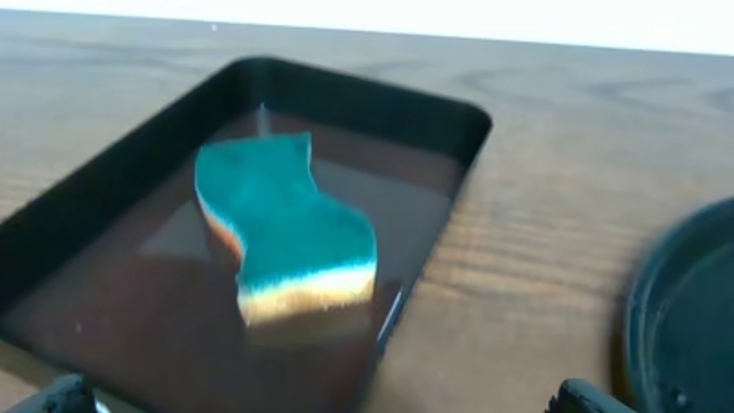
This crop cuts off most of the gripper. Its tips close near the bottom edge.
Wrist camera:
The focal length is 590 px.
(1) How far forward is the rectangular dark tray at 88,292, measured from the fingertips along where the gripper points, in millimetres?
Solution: around 172 mm
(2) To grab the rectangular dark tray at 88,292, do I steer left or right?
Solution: left
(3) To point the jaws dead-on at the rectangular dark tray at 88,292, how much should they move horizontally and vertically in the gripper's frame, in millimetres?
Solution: left by 117 mm, down by 98 mm
